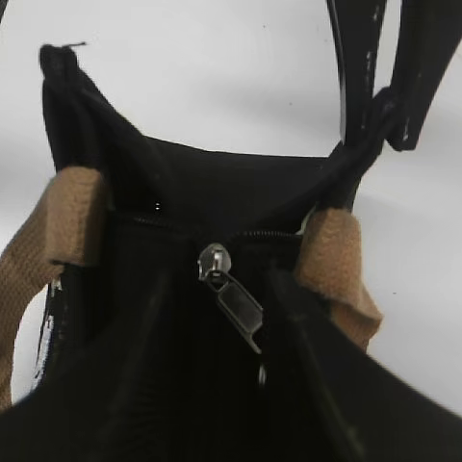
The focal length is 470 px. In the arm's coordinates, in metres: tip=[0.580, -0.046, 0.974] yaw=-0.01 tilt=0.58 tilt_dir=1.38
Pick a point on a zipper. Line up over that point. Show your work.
Zipper: at (234, 289)
Spot straight below the gripper: (220, 312)
Offset right in the image ≈ 0.003 m
Offset up in the image ≈ 0.006 m
Image right, in the arm's axes = (cos(yaw), sin(yaw)) = (cos(-0.01), sin(-0.01)) = (1.000, -0.010)
Image up, in the arm's axes = (-sin(yaw), cos(yaw)) = (0.010, 1.000)
Move = offset right * image right + offset up * image up = 0.003 * (1.000, -0.010) + 0.006 * (0.010, 1.000) = (0.003, 0.006) m
Target = tip + move = (0.580, -0.046) + (0.003, 0.006) = (0.583, -0.040) m
Distance to move = sqrt(0.003^2 + 0.006^2) = 0.007 m
Lined up before the move (within 0.02 m)? 0.007 < 0.02, so yes
